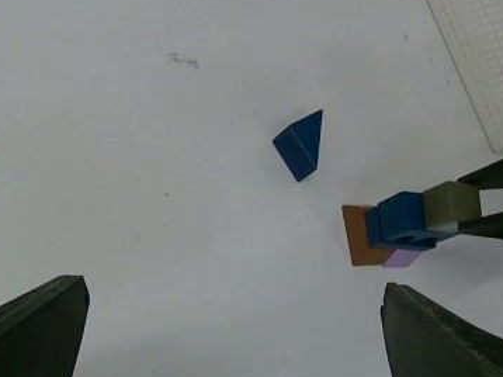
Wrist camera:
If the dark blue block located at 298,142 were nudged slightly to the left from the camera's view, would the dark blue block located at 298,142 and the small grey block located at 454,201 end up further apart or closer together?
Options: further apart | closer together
further apart
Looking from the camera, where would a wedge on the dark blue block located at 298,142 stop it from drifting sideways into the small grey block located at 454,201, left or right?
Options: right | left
right
